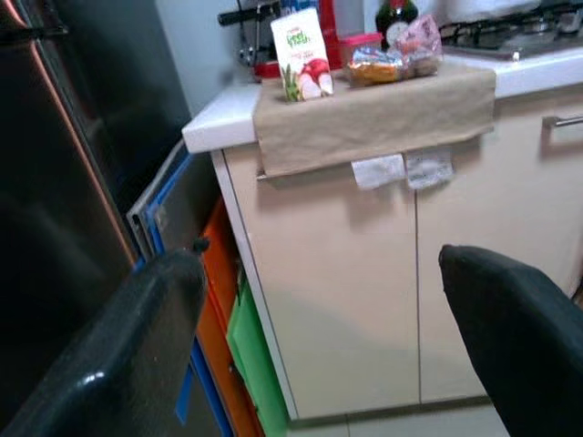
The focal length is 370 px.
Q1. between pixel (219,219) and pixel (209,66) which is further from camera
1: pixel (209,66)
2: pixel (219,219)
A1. 1: pixel (209,66)

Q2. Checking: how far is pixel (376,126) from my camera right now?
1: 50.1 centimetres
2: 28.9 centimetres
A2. 1: 50.1 centimetres

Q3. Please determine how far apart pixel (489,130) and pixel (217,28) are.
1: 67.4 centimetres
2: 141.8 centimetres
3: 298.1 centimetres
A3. 1: 67.4 centimetres

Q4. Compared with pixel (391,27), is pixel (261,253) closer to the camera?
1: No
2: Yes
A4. 2: Yes

